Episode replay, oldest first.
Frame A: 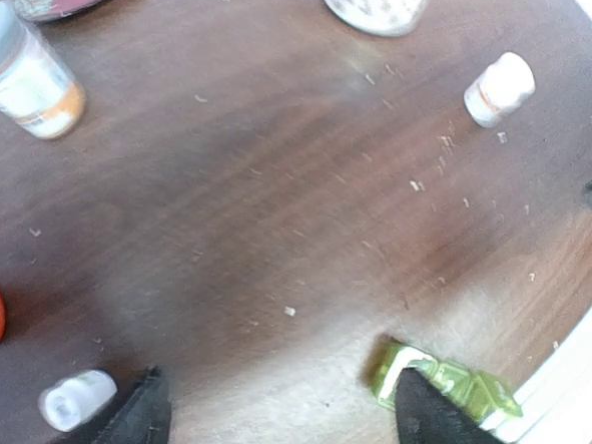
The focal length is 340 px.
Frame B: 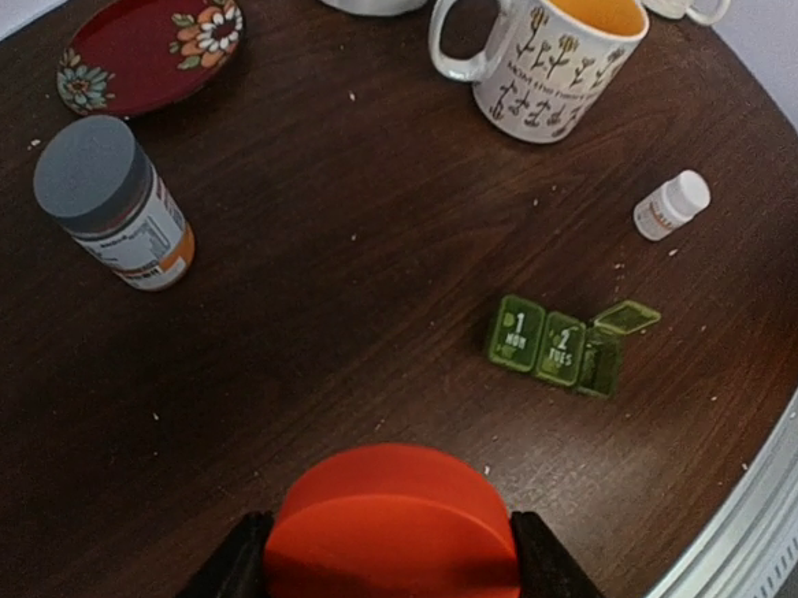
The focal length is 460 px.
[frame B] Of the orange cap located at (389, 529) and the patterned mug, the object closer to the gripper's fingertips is the orange cap.
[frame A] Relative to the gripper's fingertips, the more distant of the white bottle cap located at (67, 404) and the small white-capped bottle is the small white-capped bottle.
